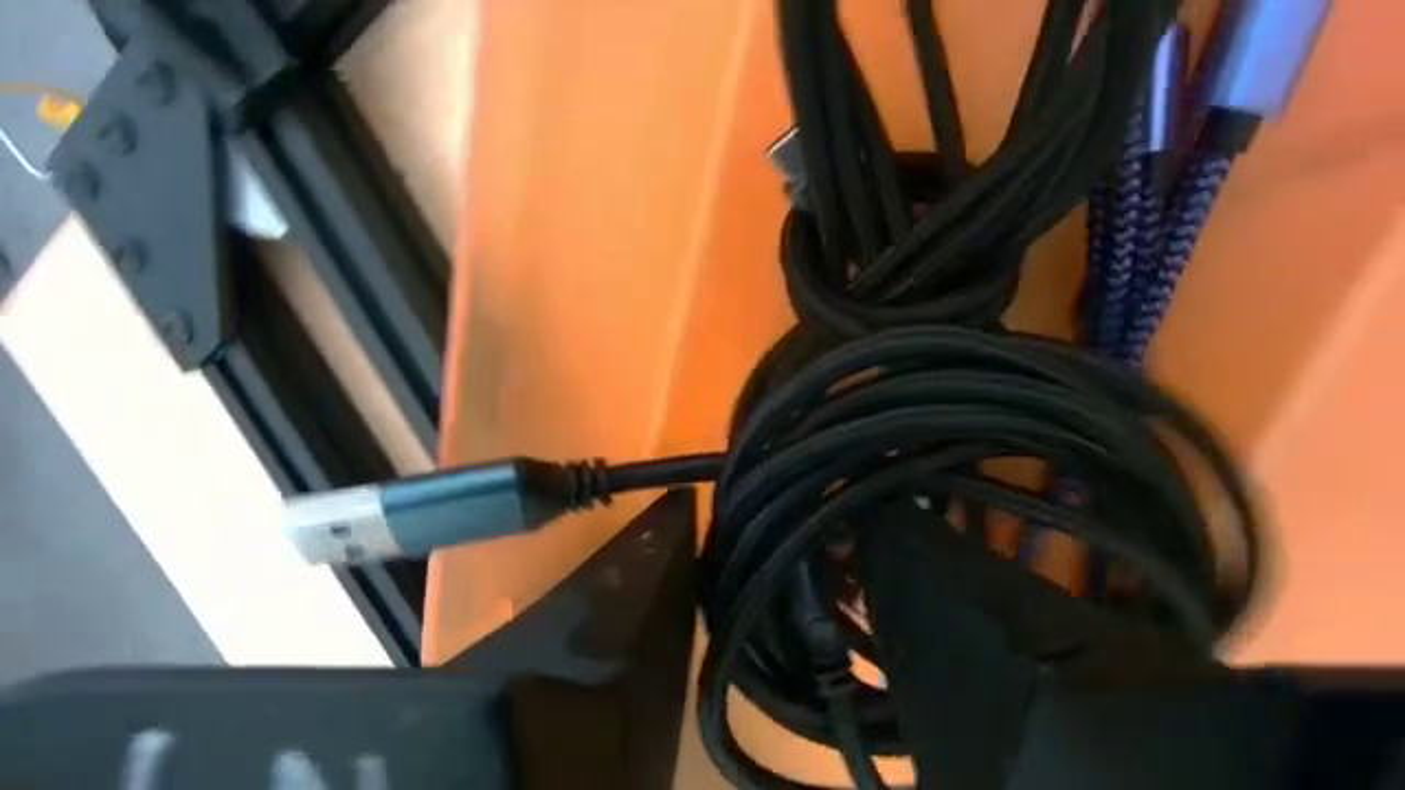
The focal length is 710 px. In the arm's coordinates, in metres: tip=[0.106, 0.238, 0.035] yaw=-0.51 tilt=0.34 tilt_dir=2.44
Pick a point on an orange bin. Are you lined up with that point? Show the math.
Orange bin: pixel (622, 310)
Spot straight below the gripper: (774, 525)
Gap right in the picture ≈ -0.038 m
Gap up in the picture ≈ 0.028 m
Picture right, in the arm's axes = (cos(yaw), sin(yaw)) = (cos(-0.51), sin(-0.51)) = (0.873, -0.488)
Picture up, in the arm's axes = (-sin(yaw), cos(yaw)) = (0.488, 0.873)
Move = gap right × picture right + gap up × picture up = -0.038 × (0.873, -0.488) + 0.028 × (0.488, 0.873) = (-0.020, 0.043) m
New position = tip + move = (0.106, 0.238) + (-0.020, 0.043) = (0.086, 0.281) m
Length of the move = √((-0.020)² + 0.043²) = 0.047 m
Lined up (within 0.02 m)? 0.047 ≥ 0.02, so no
